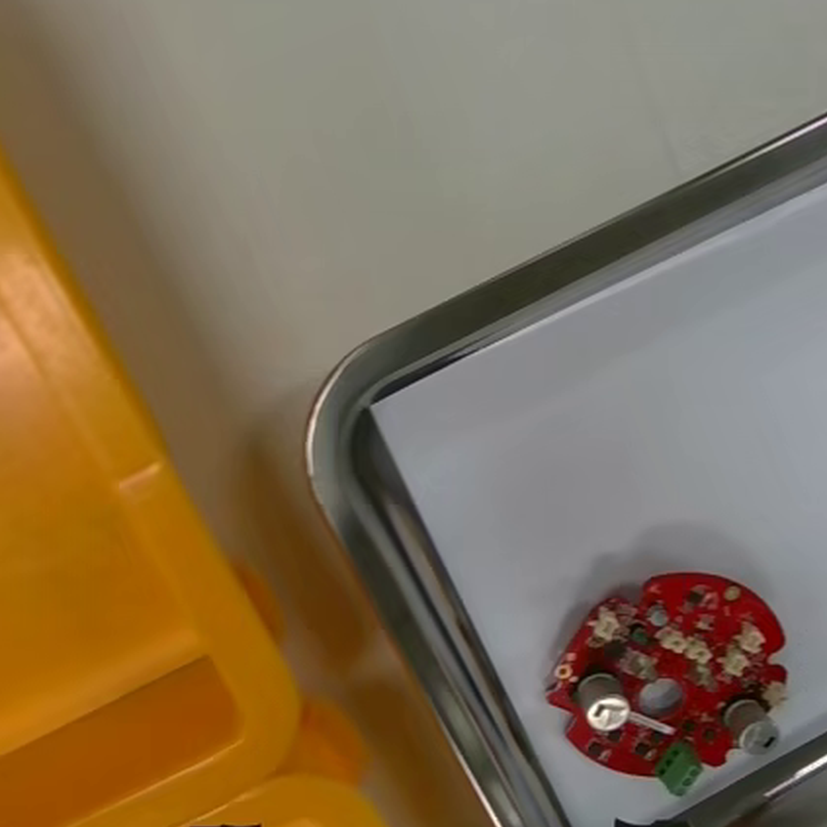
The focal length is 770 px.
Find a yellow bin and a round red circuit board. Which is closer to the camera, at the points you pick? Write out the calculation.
Yellow bin: at (110, 607), depth ≈ 26.4 cm
Round red circuit board: at (712, 646), depth ≈ 29.3 cm
Comparison: 26.4 < 29.3
Answer: yellow bin
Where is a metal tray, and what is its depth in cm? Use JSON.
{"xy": [786, 814], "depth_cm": 31.1}
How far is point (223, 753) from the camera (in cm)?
21.1
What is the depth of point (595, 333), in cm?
27.2
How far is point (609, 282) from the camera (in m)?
0.267
